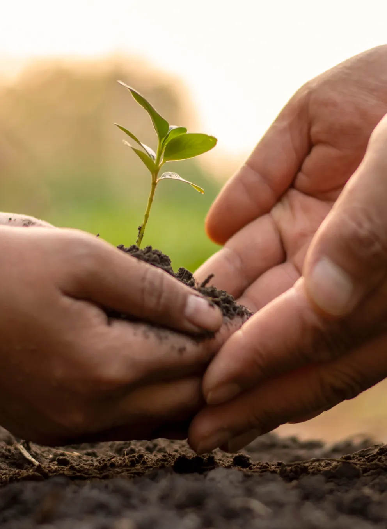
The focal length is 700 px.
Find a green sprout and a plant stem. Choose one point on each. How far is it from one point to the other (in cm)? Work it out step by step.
Green sprout: pixel (164, 151), depth ≈ 25.9 cm
Plant stem: pixel (147, 209), depth ≈ 26.2 cm
Gap in the image plane ≈ 2.2 cm
Depth gap = 26.2 - 25.9 = 0.3 cm
Distance = √(gap in the image plane² + depth gap²) = √(2.2² + 0.3²) = 2.2 cm
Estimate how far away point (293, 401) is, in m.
0.22
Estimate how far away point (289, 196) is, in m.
0.34
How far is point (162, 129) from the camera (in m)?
0.25
